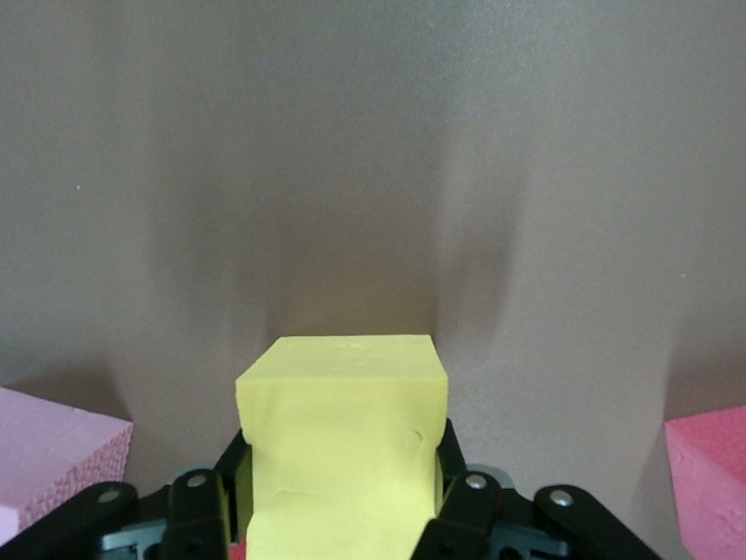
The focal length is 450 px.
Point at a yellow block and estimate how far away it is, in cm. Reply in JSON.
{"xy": [343, 413], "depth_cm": 13.4}
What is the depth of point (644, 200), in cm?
17.3
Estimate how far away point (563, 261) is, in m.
0.179
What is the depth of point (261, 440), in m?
0.136
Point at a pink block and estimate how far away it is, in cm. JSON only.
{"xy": [61, 449], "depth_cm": 17.2}
